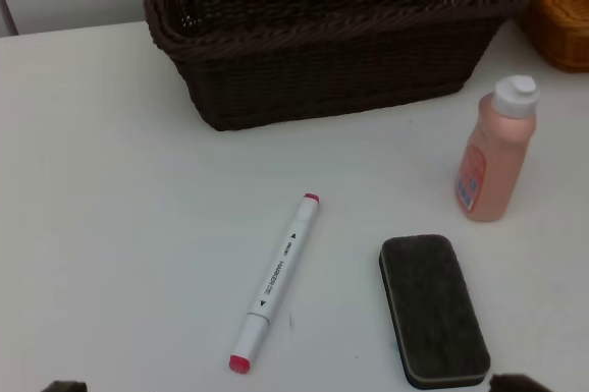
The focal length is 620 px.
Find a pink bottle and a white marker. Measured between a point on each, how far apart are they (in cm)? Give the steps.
Pink bottle: pixel (494, 153), depth: about 43.0 cm
White marker: pixel (275, 284), depth: about 44.8 cm
Offset in the image plane: about 17.7 cm
Depth offset = 44.8 - 43.0 = 1.8 cm
Distance = sqrt(offset in the image plane^2 + depth offset^2) = sqrt(17.7^2 + 1.8^2) = 17.8 cm
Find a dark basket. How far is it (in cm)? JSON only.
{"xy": [334, 61], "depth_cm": 50.2}
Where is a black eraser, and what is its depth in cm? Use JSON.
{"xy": [433, 311], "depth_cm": 42.3}
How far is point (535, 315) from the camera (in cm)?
44.0
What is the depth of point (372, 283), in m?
0.458
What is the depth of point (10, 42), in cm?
64.1
